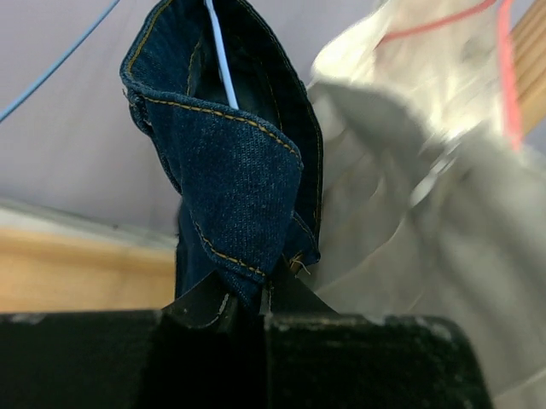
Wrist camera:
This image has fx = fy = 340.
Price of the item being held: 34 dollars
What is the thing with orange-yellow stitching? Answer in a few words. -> A piece of denim clothing
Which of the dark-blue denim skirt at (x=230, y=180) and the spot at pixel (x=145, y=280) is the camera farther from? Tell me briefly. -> That's the spot at pixel (x=145, y=280).
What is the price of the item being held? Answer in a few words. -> 34 dollars
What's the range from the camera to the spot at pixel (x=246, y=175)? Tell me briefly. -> I'd say 3.7 in.
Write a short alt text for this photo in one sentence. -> A black gripper pinches a dark blue denim item beside some pale, red-edged material.
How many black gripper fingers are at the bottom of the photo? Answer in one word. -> Two
